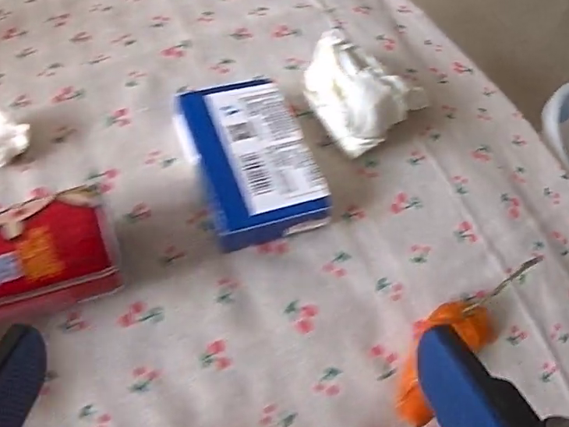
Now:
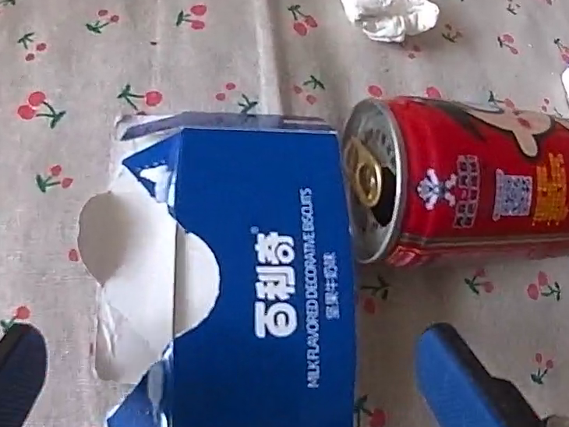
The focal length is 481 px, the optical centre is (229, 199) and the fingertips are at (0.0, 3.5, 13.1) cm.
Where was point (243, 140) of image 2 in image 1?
out of view
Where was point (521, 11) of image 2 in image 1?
[144, 78]
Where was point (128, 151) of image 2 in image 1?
out of view
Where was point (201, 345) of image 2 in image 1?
out of view
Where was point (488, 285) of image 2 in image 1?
[82, 324]
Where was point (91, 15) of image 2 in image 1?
out of view
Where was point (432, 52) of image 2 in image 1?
[44, 157]
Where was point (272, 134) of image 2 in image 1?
out of view
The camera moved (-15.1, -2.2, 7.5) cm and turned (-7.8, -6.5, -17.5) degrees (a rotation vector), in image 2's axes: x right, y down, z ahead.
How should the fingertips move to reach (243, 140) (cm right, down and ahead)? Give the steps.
In image 1: out of view, so can't triangulate
Depth by eye: about 13.7 cm
Right of the camera = (x - centre x) * depth / focal length = (243 - 229) * 13.7 / 481 = 0.4 cm
Down from the camera = (y - centre y) * depth / focal length = (140 - 199) * 13.7 / 481 = -1.7 cm
From the fingertips = (right, down, depth) - fingertips = (0.4, -1.7, 13.7) - (0.0, 3.5, 13.1) = (0.4, -5.2, 0.6) cm
Between the fingers? no
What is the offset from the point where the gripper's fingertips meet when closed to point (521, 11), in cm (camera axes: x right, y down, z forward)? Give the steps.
In image 1: (144, 78)
Lens distortion: too large to triangulate
Depth by eye: about 21.3 cm
Right of the camera: about 16.0 cm
Down from the camera: about -10.3 cm
From the fingertips = (right, down, depth) - fingertips = (16.0, -10.3, 21.3) - (0.0, 3.5, 13.1) = (16.0, -13.8, 8.2) cm
Between the fingers? no
